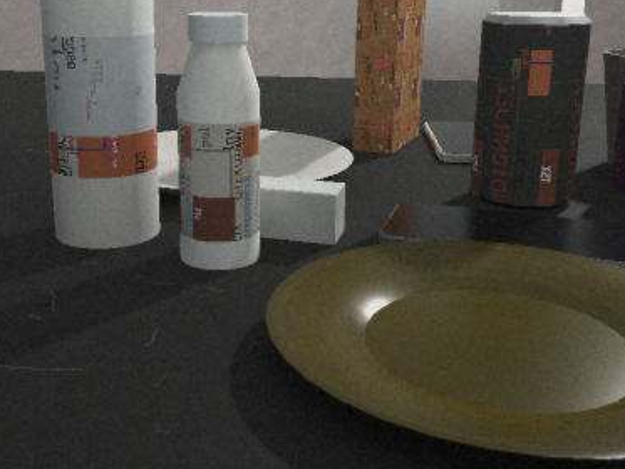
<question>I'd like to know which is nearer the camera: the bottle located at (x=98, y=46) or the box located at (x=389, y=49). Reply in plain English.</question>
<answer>Between the bottle located at (x=98, y=46) and the box located at (x=389, y=49), the one that comes first in depth is the bottle.</answer>
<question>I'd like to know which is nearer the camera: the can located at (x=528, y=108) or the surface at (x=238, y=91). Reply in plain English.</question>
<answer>Between the can located at (x=528, y=108) and the surface at (x=238, y=91), the one that comes first in depth is the surface at (x=238, y=91).</answer>
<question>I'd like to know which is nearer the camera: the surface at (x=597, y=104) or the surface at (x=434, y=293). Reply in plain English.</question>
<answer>Between the surface at (x=597, y=104) and the surface at (x=434, y=293), the one that comes first in depth is the surface at (x=434, y=293).</answer>
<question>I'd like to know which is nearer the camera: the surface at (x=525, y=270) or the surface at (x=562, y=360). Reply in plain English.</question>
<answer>Between the surface at (x=525, y=270) and the surface at (x=562, y=360), the one that comes first in depth is the surface at (x=562, y=360).</answer>
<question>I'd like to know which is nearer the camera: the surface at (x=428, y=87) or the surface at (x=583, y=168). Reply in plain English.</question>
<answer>Between the surface at (x=428, y=87) and the surface at (x=583, y=168), the one that comes first in depth is the surface at (x=583, y=168).</answer>
